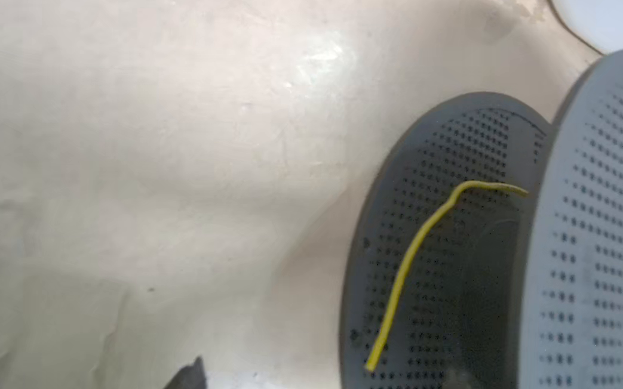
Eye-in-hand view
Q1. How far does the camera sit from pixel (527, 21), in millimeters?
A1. Its depth is about 219 mm.

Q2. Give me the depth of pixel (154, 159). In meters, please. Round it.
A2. 0.12 m.

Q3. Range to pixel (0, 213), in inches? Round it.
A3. Pixel (0, 213) sits about 4 in away.

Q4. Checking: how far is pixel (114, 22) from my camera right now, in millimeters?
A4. Its depth is about 112 mm.

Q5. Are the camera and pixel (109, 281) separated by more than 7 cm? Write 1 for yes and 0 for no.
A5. 1

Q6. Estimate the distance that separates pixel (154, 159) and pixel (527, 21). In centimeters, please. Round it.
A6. About 21 cm apart.

